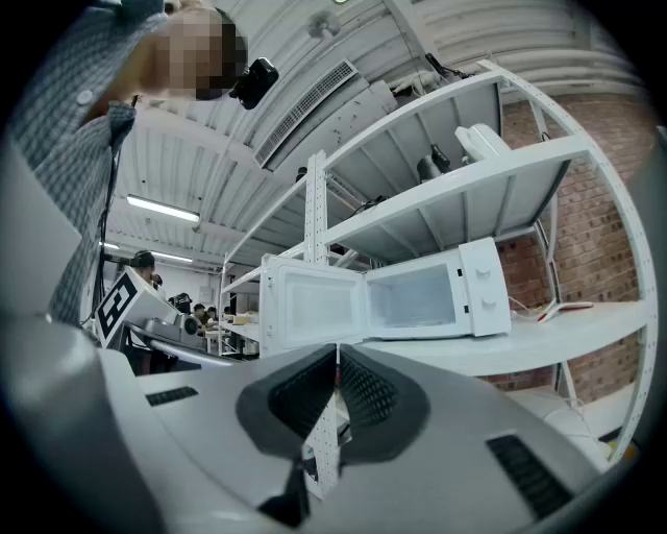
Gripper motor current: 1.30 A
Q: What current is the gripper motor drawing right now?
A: The gripper motor is drawing 1.30 A.
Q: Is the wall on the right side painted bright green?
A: No, it's brick.
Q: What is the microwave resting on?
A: a white metal shelf
Q: Is the gap between the camera and the spot at (410, 319) smaller than 60 in? (yes/no)
A: yes
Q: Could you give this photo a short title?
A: Gripper Facing an Open Microwave
Q: whether the spot at (293, 134) is farther from the viewer than the microwave located at (426, 296)
(yes/no)
A: yes
Q: Measure how far the spot at (410, 319) and the microwave located at (426, 296) are from each other.
A: Somewhere around 5.1 in.
